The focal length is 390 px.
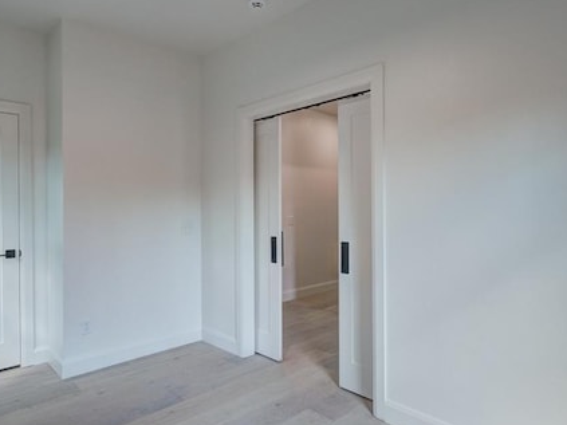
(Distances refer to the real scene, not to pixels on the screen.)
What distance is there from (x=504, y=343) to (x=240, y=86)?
2.71 metres

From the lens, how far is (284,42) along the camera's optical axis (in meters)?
3.08

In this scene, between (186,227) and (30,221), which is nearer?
(30,221)

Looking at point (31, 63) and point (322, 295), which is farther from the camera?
point (322, 295)

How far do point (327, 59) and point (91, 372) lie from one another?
9.99ft

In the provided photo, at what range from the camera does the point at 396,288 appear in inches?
96.1

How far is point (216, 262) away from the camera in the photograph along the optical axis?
3712 mm

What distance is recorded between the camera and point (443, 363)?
227cm

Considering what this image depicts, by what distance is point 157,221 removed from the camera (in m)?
3.49

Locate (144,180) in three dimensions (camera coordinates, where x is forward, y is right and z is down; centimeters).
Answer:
(339, -128, -29)

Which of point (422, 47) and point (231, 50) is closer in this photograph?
point (422, 47)

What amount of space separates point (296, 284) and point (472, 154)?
3914mm

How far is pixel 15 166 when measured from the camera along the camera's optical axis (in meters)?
3.00

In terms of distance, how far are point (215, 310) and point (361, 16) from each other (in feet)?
9.06

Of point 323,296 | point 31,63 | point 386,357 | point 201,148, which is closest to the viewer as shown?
point 386,357

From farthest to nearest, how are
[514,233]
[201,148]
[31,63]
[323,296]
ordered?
[323,296] > [201,148] > [31,63] > [514,233]

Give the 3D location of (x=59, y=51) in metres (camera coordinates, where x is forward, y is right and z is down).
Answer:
(2.92, -1.81, -1.30)

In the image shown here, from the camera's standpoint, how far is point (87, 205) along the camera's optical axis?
3012 mm

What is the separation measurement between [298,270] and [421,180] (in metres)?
3.61

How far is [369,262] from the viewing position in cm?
283

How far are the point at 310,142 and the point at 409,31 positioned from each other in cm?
346

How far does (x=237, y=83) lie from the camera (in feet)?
11.4

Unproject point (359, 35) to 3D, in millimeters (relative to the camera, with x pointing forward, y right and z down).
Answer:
(2604, 484, -1160)
